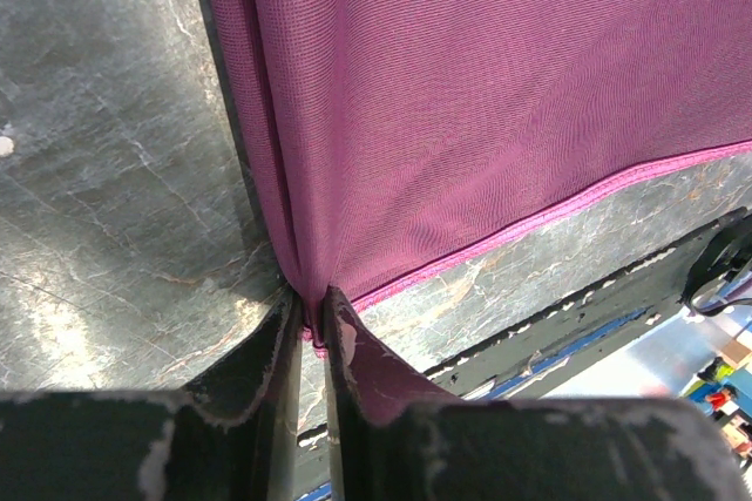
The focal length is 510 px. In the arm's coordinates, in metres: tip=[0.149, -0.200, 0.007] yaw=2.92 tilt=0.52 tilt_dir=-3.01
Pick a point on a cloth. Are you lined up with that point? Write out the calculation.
Cloth: pixel (465, 85)
Where the gripper would land: (307, 294)
Offset right in the image ≈ 0.044 m
Offset up in the image ≈ 0.057 m
Image right, in the arm's axes = (cos(yaw), sin(yaw)) = (cos(2.92), sin(2.92)) = (-0.976, 0.220)
Image up, in the arm's axes = (-sin(yaw), cos(yaw)) = (-0.220, -0.976)
Move = offset right × image right + offset up × image up = 0.044 × (-0.976, 0.220) + 0.057 × (-0.220, -0.976) = (-0.055, -0.046) m
Target = tip + move = (0.149, -0.200) + (-0.055, -0.046) = (0.094, -0.246) m
Length of the move = √((-0.055)² + (-0.046)²) = 0.072 m
Lined up (within 0.02 m)? 0.072 ≥ 0.02, so no
